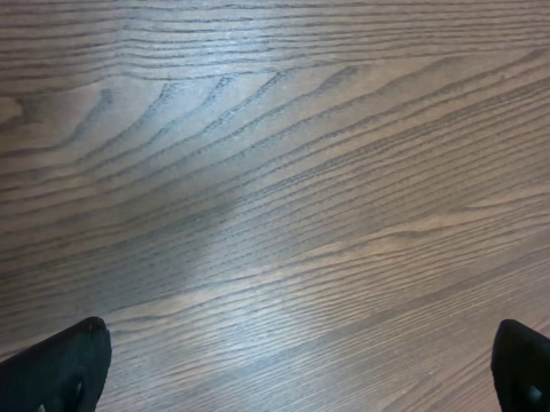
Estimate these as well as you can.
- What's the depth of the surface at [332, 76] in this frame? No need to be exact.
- 23 cm.
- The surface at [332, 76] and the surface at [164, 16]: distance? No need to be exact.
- 10 cm.
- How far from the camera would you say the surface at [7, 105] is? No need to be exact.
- 18 cm.
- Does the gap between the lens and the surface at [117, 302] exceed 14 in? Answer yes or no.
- No.
